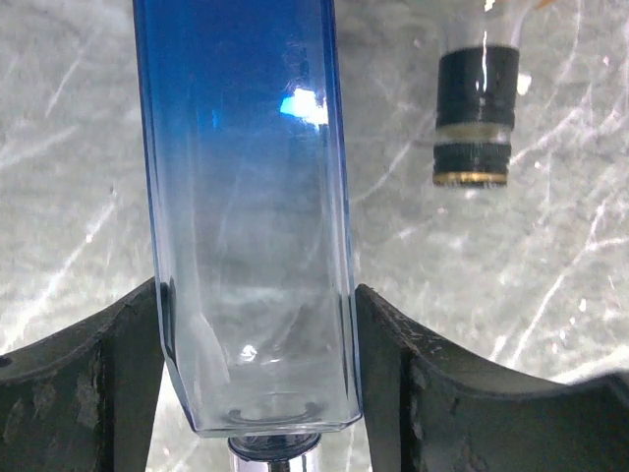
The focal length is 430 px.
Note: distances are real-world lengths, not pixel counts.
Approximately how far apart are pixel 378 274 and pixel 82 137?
0.165 m

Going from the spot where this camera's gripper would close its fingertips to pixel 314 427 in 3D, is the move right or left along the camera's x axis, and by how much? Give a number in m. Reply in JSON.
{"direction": "right", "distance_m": 0.018}

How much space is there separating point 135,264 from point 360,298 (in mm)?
124

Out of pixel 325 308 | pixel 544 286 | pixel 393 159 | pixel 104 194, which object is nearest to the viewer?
pixel 325 308

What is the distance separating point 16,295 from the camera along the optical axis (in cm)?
19.4

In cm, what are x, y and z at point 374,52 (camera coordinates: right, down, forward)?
(3.1, -9.4, 22.1)

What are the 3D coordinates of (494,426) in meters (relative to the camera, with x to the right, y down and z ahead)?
(0.022, 0.023, 0.053)

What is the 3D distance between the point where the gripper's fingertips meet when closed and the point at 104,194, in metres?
0.106

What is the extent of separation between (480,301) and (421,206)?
6.6 centimetres

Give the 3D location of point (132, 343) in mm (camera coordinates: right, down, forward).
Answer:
(-45, 26, 100)

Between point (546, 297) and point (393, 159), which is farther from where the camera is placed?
point (546, 297)

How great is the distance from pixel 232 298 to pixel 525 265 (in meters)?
0.196

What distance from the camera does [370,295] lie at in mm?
128

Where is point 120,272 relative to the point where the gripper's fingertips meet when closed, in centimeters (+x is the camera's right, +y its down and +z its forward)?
(-7.9, 0.0, 5.5)

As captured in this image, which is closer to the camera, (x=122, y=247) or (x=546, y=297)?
(x=122, y=247)

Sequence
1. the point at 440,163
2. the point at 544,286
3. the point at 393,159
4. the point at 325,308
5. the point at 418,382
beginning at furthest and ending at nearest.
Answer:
the point at 544,286 → the point at 393,159 → the point at 440,163 → the point at 325,308 → the point at 418,382

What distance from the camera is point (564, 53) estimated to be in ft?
0.801

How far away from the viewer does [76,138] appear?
0.193 m

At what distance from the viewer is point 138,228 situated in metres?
0.204

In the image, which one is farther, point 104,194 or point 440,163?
point 104,194

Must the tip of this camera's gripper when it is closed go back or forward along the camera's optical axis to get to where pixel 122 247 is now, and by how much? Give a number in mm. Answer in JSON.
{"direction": "forward", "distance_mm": 54}

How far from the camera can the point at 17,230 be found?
0.191m

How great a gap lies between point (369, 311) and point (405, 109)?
0.461ft

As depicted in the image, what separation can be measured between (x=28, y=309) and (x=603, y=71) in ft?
1.093

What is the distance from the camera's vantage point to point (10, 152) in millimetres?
188

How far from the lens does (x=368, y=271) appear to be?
0.231 m

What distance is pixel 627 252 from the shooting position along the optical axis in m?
0.266
